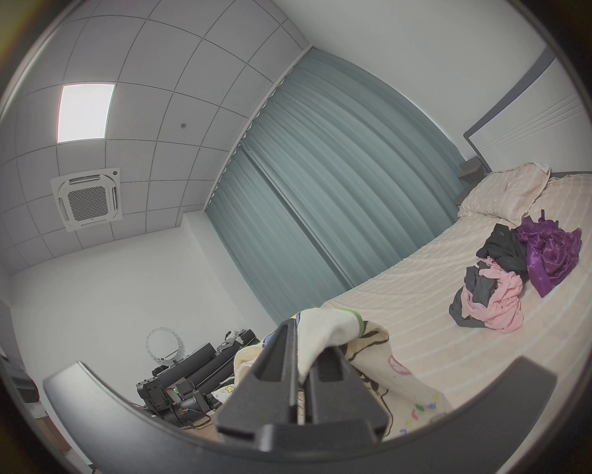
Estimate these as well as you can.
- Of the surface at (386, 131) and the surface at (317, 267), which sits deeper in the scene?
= surface at (317, 267)
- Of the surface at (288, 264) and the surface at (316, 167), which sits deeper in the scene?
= surface at (288, 264)
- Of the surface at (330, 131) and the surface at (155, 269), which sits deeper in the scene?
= surface at (155, 269)
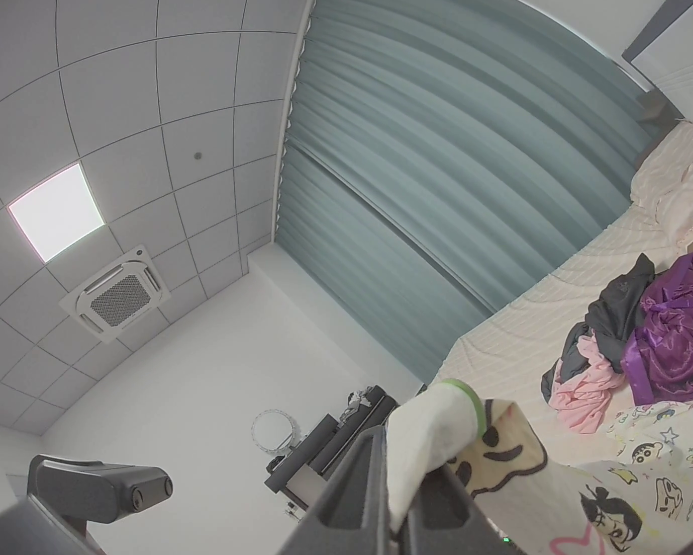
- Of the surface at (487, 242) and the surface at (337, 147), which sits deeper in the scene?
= surface at (337, 147)
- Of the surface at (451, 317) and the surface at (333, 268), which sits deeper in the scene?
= surface at (333, 268)
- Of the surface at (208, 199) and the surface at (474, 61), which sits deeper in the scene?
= surface at (208, 199)
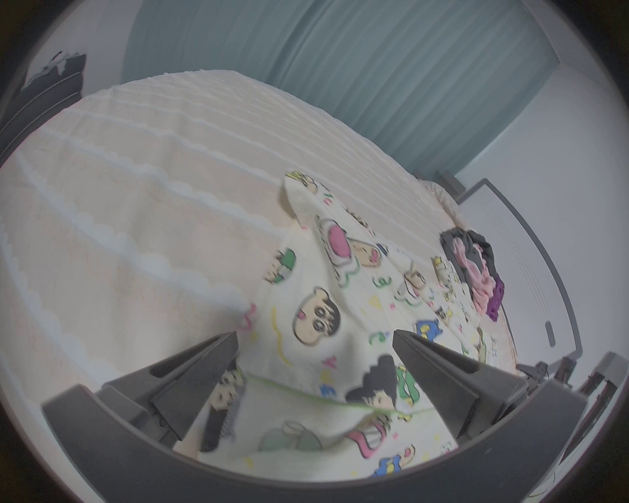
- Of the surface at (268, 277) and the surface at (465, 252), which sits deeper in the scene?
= surface at (465, 252)
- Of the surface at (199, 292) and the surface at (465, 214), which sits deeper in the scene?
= surface at (465, 214)
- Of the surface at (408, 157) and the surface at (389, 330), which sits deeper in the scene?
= surface at (408, 157)
